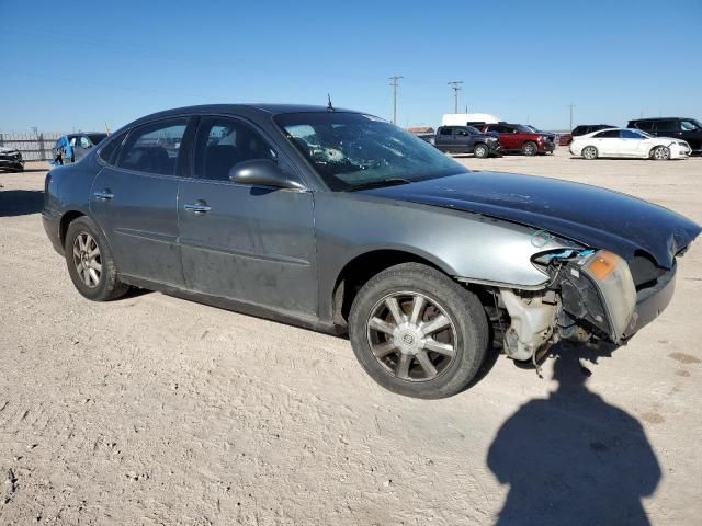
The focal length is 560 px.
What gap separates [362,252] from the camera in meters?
3.08

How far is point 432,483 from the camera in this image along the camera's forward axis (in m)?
2.41

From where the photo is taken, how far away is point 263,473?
2.50 meters

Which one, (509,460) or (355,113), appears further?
(355,113)

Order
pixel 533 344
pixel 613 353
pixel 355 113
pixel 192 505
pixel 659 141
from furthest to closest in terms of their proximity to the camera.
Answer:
pixel 659 141 → pixel 355 113 → pixel 613 353 → pixel 533 344 → pixel 192 505

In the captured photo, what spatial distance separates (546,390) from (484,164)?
20.3 meters

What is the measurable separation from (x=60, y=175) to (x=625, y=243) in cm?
458

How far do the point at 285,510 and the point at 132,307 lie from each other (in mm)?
3022

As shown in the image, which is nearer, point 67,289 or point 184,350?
point 184,350

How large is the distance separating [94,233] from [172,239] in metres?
1.08

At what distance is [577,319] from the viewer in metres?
2.68

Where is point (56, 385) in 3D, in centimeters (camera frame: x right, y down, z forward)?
(-177, 73, 338)

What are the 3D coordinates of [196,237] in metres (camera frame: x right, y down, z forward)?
(-1.04, -0.17, 3.81)

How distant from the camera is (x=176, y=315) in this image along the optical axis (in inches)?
179

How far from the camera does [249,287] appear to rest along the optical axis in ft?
11.9

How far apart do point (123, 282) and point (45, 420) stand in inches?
70.8

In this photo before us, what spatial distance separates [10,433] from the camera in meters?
2.85

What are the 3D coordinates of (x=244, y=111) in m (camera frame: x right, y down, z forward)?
(-0.73, -1.03, 3.82)

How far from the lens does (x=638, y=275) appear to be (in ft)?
9.62

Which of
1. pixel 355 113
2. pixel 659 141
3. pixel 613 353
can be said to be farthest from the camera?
pixel 659 141

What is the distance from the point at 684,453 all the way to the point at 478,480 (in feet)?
3.19

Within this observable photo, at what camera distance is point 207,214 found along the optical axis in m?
3.72

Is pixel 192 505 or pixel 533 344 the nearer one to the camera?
pixel 192 505
